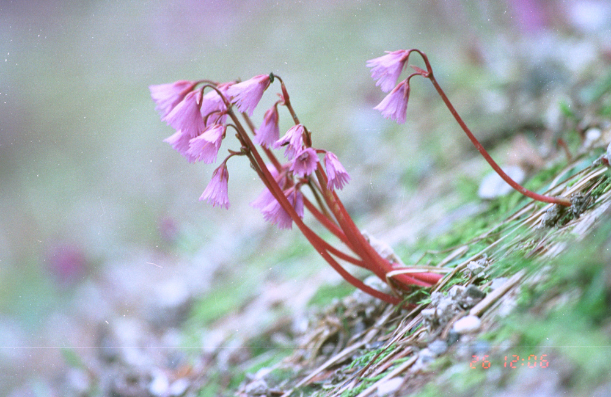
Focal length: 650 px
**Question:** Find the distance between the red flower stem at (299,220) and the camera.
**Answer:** 193 mm.

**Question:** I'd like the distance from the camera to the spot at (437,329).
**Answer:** 185 mm.

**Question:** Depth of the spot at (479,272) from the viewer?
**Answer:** 195 mm.

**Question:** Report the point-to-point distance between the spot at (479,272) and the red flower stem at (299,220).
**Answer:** 56 mm.

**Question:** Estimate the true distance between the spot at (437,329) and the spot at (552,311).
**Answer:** 34 mm.

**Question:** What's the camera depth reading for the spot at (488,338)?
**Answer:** 172 mm.

